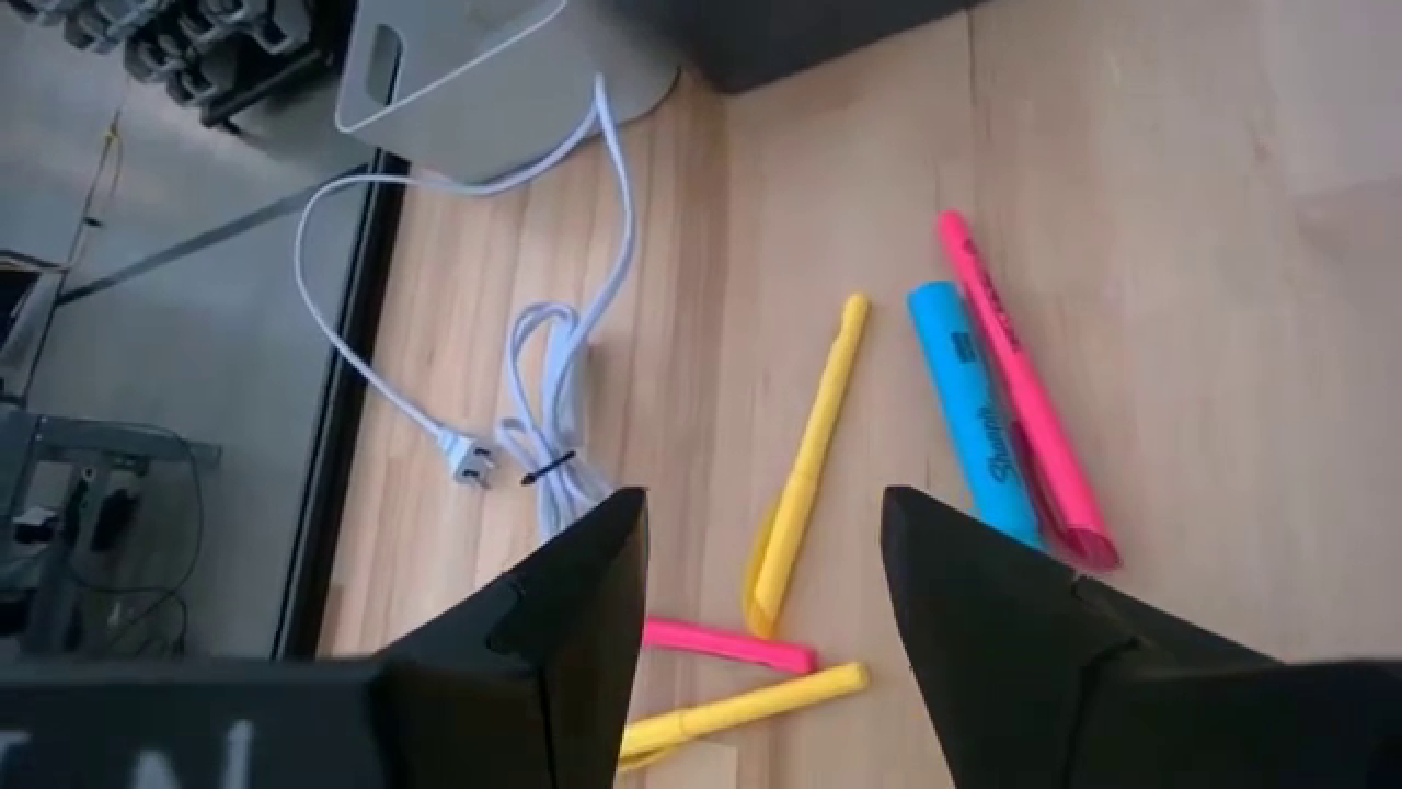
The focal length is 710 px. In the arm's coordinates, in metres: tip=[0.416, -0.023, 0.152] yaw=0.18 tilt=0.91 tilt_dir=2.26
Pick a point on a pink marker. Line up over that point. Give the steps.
Pink marker: at (1059, 474)
Where the gripper would land: (991, 620)
Offset right in the image ≈ 0.030 m
Offset up in the image ≈ 0.040 m
Image right, in the arm's axes = (cos(yaw), sin(yaw)) = (cos(0.18), sin(0.18)) = (0.984, 0.179)
Image up, in the arm's axes = (-sin(yaw), cos(yaw)) = (-0.179, 0.984)
Move = offset right × image right + offset up × image up = 0.030 × (0.984, 0.179) + 0.040 × (-0.179, 0.984) = (0.022, 0.045) m
Goal = tip + move = (0.416, -0.023) + (0.022, 0.045) = (0.438, 0.022) m
Distance to move = √(0.022² + 0.045²) = 0.050 m
Lined up already (within 0.02 m)? 0.050 ≥ 0.02, so no
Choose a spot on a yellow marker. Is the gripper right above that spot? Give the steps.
Yellow marker: at (785, 524)
Where the gripper would land: (991, 620)
Offset right in the image ≈ -0.066 m
Offset up in the image ≈ 0.037 m
Image right, in the arm's axes = (cos(yaw), sin(yaw)) = (cos(0.18), sin(0.18)) = (0.984, 0.179)
Image up, in the arm's axes = (-sin(yaw), cos(yaw)) = (-0.179, 0.984)
Move = offset right × image right + offset up × image up = -0.066 × (0.984, 0.179) + 0.037 × (-0.179, 0.984) = (-0.072, 0.025) m
Goal = tip + move = (0.416, -0.023) + (-0.072, 0.025) = (0.344, 0.002) m
Distance to move = √((-0.072)² + 0.025²) = 0.076 m
Lined up (within 0.02 m)? 0.076 ≥ 0.02, so no
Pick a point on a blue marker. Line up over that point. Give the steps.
Blue marker: at (936, 307)
Where the gripper would land: (991, 620)
Offset right in the image ≈ 0.003 m
Offset up in the image ≈ 0.103 m
Image right, in the arm's axes = (cos(yaw), sin(yaw)) = (cos(0.18), sin(0.18)) = (0.984, 0.179)
Image up, in the arm's axes = (-sin(yaw), cos(yaw)) = (-0.179, 0.984)
Move = offset right × image right + offset up × image up = 0.003 × (0.984, 0.179) + 0.103 × (-0.179, 0.984) = (-0.015, 0.102) m
Goal = tip + move = (0.416, -0.023) + (-0.015, 0.102) = (0.401, 0.079) m
Distance to move = √((-0.015)² + 0.102²) = 0.103 m
Lined up already (within 0.02 m)? 0.103 ≥ 0.02, so no
